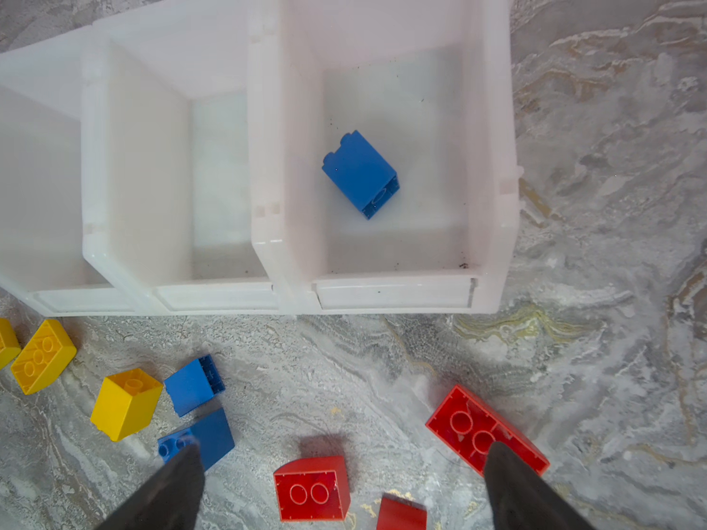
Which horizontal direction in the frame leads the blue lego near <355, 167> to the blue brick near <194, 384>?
left
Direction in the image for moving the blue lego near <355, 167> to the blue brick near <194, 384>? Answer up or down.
down
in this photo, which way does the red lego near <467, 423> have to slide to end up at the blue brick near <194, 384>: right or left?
left
